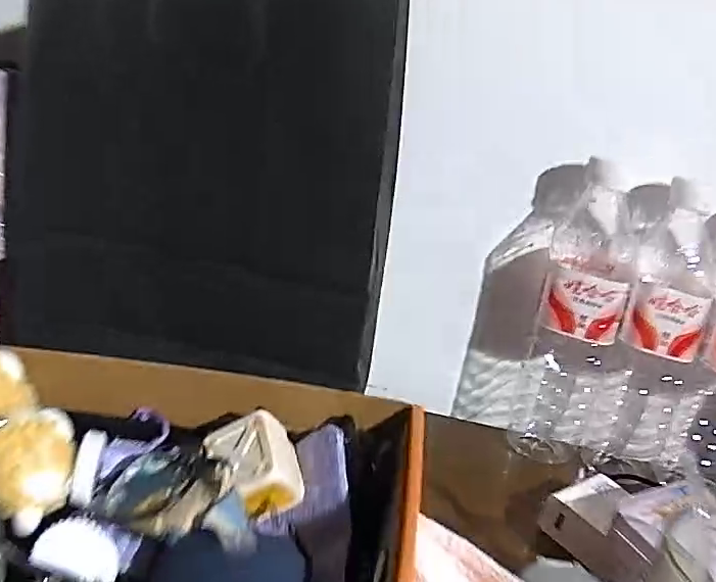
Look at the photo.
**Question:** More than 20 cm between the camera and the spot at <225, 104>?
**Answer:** Yep.

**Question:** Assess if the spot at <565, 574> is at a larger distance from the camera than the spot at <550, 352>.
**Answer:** Nope.

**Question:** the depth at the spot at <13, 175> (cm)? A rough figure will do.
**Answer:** The camera is 49 cm from the spot at <13, 175>.

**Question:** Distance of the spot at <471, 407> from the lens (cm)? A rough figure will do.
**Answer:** About 59 cm from the camera.

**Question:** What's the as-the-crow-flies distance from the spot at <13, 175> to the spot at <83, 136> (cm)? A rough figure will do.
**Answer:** About 7 cm.

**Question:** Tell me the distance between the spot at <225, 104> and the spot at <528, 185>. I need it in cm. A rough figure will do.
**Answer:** I get 22 cm.

